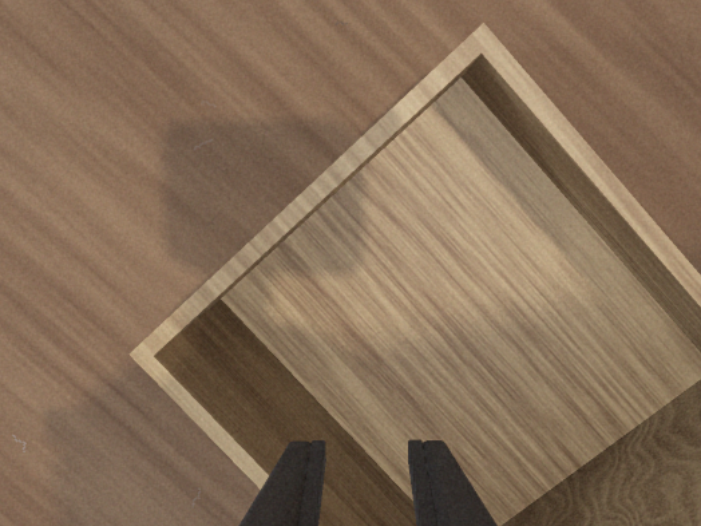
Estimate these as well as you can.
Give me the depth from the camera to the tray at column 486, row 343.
14.0 cm
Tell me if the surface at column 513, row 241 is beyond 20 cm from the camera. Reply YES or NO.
NO
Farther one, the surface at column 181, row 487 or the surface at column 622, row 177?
the surface at column 181, row 487
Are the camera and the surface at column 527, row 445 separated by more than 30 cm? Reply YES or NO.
NO
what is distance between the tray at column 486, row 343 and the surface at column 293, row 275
4.7 cm
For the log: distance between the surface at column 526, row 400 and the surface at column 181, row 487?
9.0 cm
